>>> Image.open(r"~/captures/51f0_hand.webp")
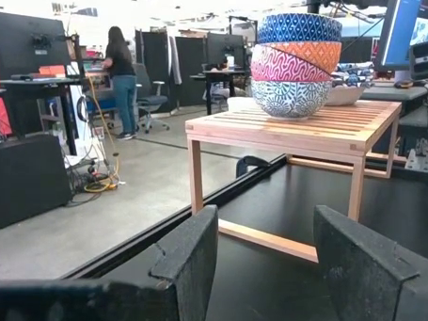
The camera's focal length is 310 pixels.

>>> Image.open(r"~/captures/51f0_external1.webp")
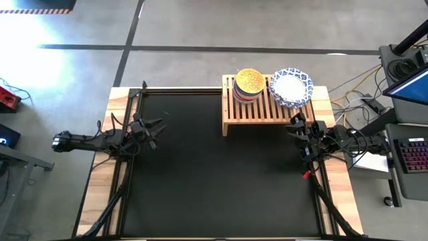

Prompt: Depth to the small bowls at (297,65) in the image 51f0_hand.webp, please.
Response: 38.5 centimeters

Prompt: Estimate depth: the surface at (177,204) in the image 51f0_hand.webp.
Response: 264.4 centimeters

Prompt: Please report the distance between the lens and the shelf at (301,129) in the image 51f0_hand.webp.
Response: 37.3 centimeters

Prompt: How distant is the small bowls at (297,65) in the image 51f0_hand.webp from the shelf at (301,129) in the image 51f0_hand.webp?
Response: 8.4 centimeters

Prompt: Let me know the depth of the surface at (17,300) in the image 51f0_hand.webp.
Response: 3.8 centimeters

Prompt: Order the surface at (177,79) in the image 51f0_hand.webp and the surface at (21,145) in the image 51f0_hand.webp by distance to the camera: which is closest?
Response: the surface at (21,145) in the image 51f0_hand.webp

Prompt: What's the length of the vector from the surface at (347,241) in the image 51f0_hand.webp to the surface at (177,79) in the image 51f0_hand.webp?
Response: 553.4 centimeters

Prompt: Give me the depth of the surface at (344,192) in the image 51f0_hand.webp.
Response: 59.1 centimeters

